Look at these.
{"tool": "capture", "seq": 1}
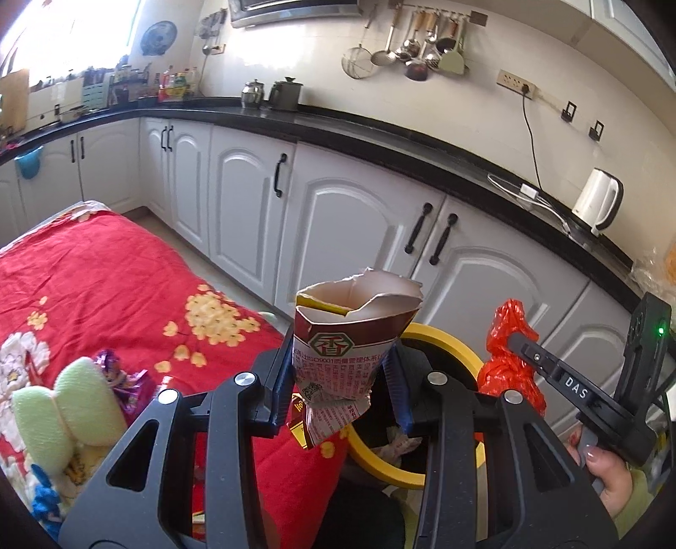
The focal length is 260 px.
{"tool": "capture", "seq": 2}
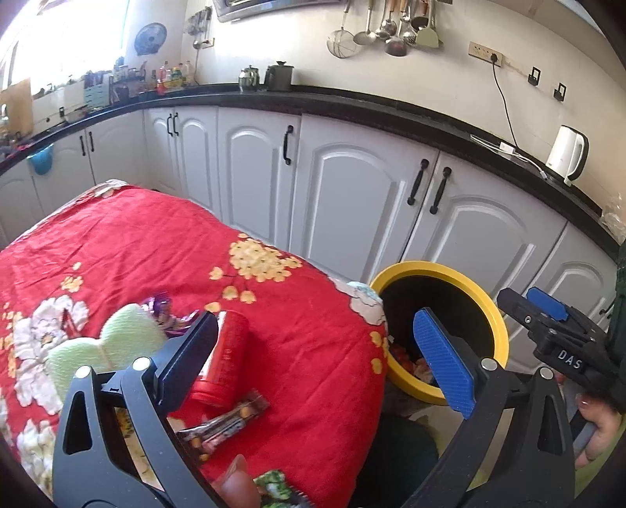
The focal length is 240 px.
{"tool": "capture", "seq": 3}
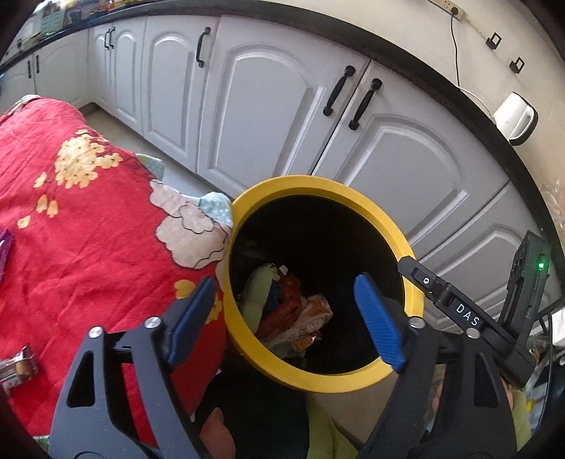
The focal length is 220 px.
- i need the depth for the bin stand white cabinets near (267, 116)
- 493 millimeters.
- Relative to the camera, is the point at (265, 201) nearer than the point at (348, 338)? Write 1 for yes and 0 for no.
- 1
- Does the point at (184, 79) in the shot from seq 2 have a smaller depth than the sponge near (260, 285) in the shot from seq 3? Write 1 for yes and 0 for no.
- 0
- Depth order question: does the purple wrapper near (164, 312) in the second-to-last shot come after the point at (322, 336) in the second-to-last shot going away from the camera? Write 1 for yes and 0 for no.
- 0
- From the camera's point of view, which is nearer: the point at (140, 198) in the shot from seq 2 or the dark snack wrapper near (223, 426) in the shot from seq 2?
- The dark snack wrapper near (223, 426) in the shot from seq 2.
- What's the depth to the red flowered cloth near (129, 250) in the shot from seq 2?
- 269 millimeters.
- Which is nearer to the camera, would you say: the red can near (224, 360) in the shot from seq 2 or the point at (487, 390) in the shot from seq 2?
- The point at (487, 390) in the shot from seq 2.
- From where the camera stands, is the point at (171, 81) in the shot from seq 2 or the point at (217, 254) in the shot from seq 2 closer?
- The point at (217, 254) in the shot from seq 2.
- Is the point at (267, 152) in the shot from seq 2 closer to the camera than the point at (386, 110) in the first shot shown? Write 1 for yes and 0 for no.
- 1
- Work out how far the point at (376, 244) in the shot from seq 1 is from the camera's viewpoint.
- 617 millimeters.
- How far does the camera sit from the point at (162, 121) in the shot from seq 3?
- 687 millimeters.
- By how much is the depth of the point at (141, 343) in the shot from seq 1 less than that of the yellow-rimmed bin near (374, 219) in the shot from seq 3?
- 91 millimeters.
